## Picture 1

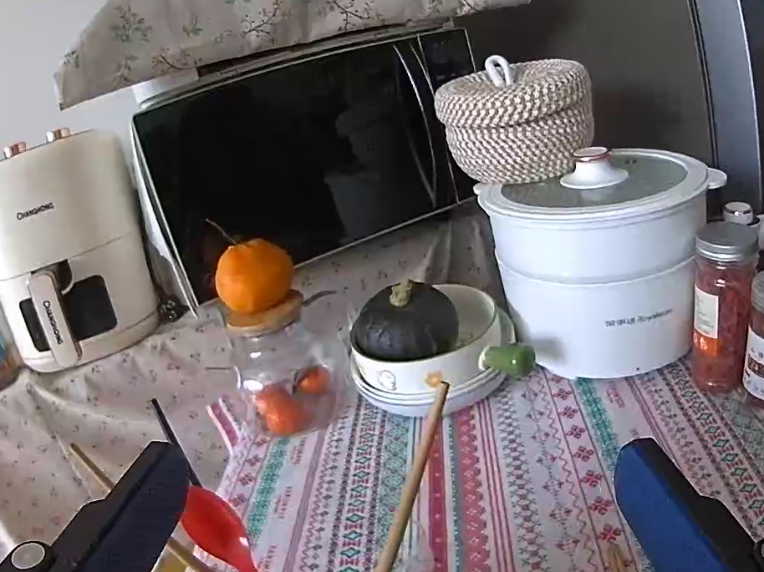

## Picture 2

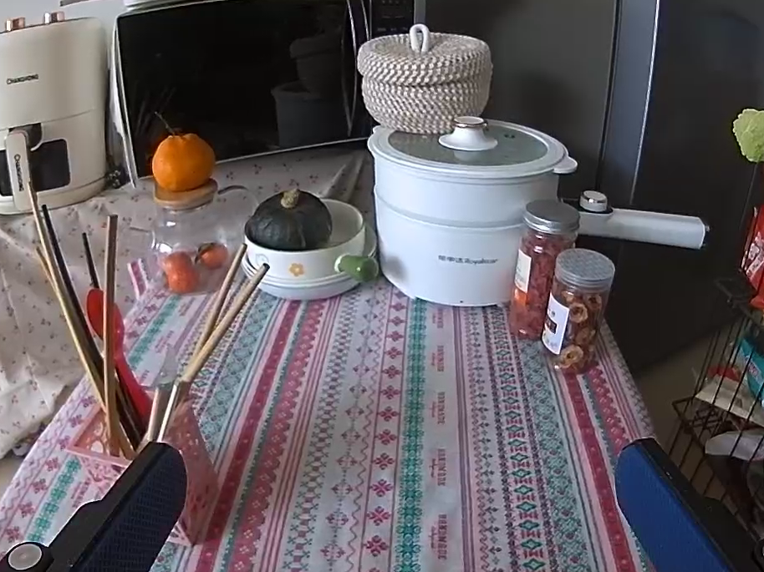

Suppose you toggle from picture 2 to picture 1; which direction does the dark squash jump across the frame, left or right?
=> Right
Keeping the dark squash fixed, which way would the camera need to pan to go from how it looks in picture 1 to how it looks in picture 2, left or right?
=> Right
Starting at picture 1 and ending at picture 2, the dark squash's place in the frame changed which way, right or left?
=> Left
